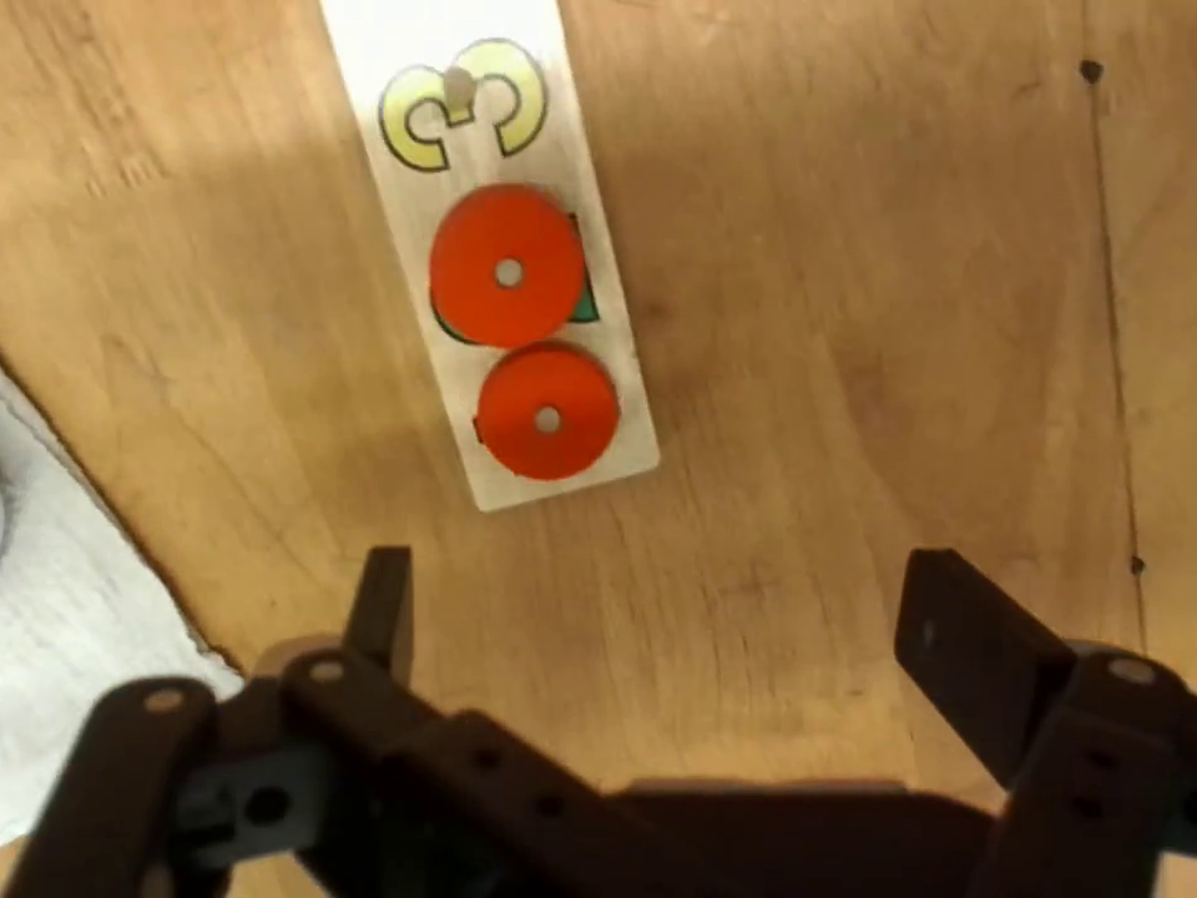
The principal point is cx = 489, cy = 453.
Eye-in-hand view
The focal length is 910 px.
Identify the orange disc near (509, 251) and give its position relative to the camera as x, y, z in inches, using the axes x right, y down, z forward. (0.2, -1.9, 8.4)
